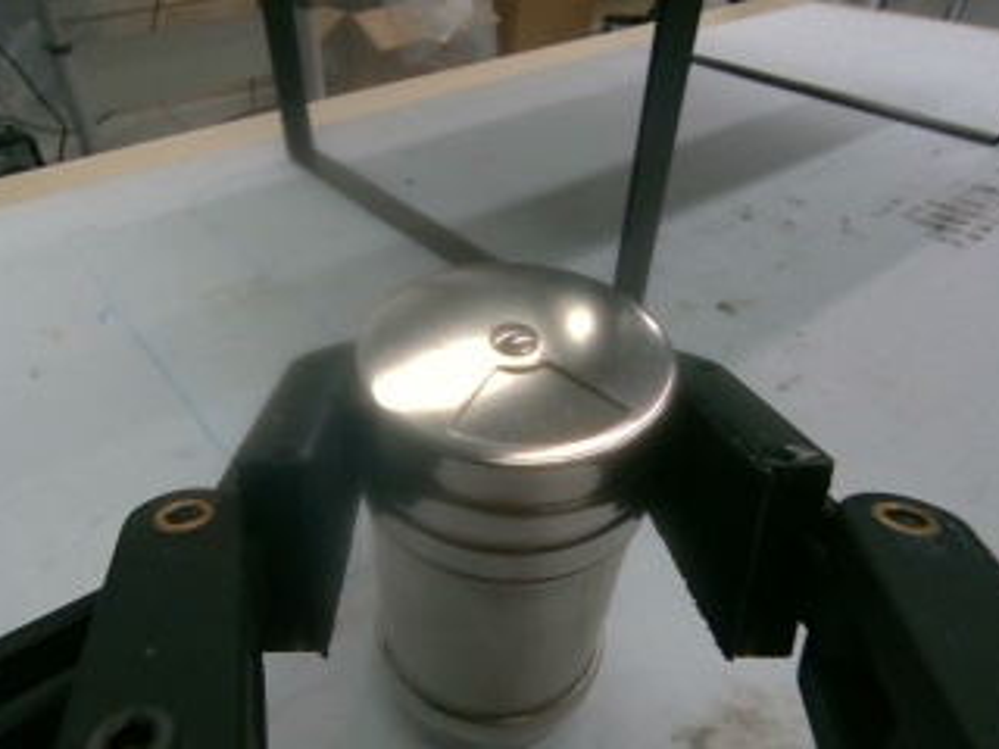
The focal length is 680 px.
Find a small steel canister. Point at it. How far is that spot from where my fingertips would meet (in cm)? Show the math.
Where the fingertips would meet: pixel (492, 420), depth ≈ 11.4 cm
Small steel canister: pixel (519, 363), depth ≈ 7.3 cm
Ahead = object depth - fingertip depth = 7.3 - 11.4 = -4.1 cm
Right of the fingertips ≈ -0.1 cm
Down from the fingertips ≈ -0.9 cm
Total distance = √(ahead² + right² + down²) = √((-4.1)² + (-0.1)² + (-0.9)²) = 4.2 cm
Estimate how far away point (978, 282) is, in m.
0.252
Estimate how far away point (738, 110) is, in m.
0.395
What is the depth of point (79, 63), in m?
1.388
